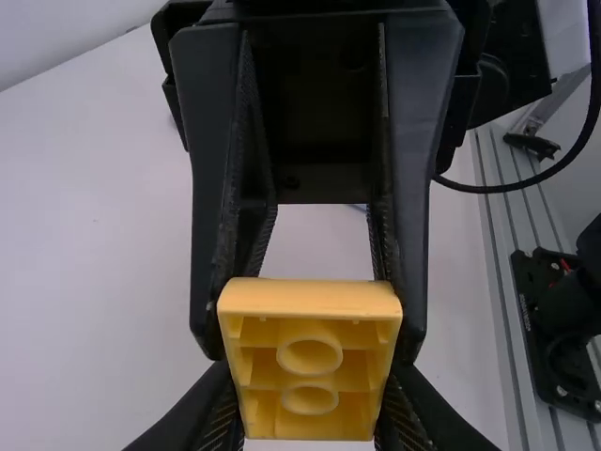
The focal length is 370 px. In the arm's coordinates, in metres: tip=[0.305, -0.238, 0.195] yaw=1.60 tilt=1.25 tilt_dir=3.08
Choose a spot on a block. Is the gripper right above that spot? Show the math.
Block: at (310, 361)
Going straight down, the gripper lands at: (310, 362)
Error right in the picture ≈ -0.005 m
Error up in the picture ≈ -0.009 m
Picture right, in the arm's axes = (cos(yaw), sin(yaw)) = (cos(1.60), sin(1.60)) = (-0.029, 1.000)
Picture up, in the arm's axes = (-sin(yaw), cos(yaw)) = (-1.000, -0.029)
Move = error right × picture right + error up × picture up = -0.005 × (-0.029, 1.000) + (-0.009) × (-1.000, -0.029) = (0.009, -0.005) m
Target = tip + move = (0.305, -0.238) + (0.009, -0.005) = (0.314, -0.243) m
Length of the move = √(0.009² + (-0.005)²) = 0.010 m
Lined up (within 0.02 m)? 0.010 < 0.02, so yes
